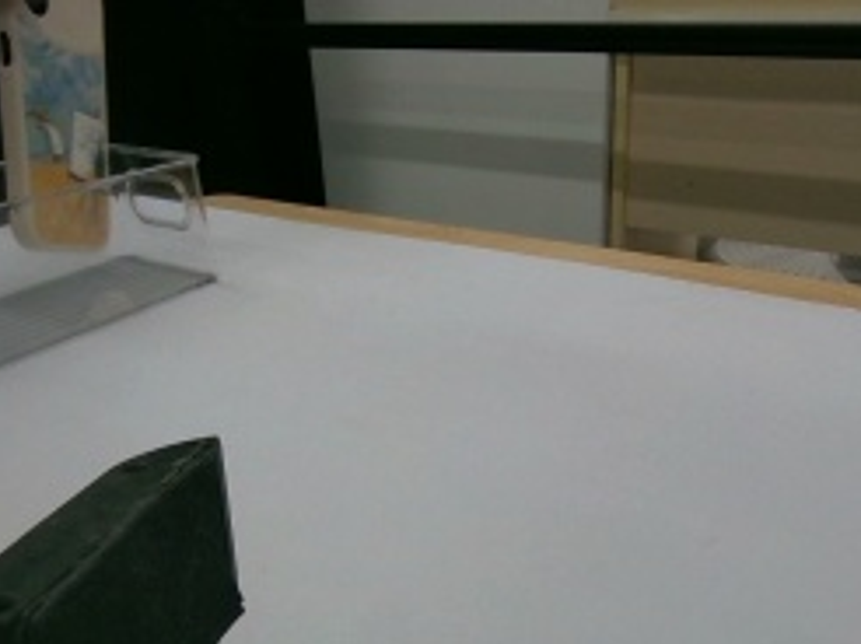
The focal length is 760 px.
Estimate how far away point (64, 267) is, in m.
0.386
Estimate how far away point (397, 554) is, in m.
0.243
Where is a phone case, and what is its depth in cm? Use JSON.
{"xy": [50, 40], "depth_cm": 39.9}
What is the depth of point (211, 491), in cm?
8.5
